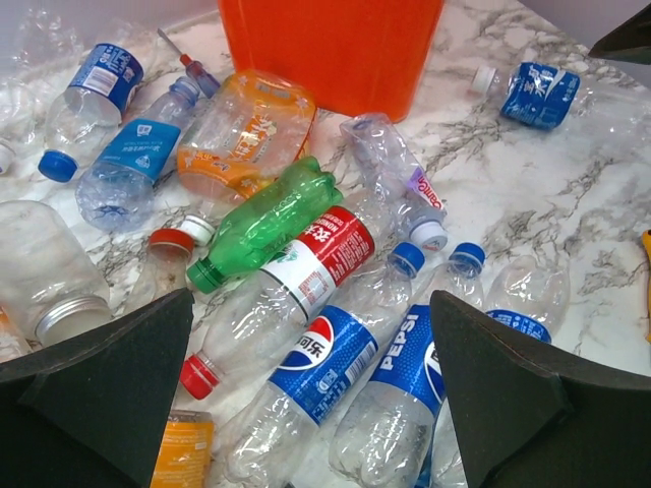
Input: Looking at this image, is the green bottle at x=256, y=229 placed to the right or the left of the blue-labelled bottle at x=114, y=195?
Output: right
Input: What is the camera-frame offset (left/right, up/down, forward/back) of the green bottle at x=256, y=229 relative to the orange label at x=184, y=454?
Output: right 3.3 cm; up 15.6 cm; forward 9.0 cm
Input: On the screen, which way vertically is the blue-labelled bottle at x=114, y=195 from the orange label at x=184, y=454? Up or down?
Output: up
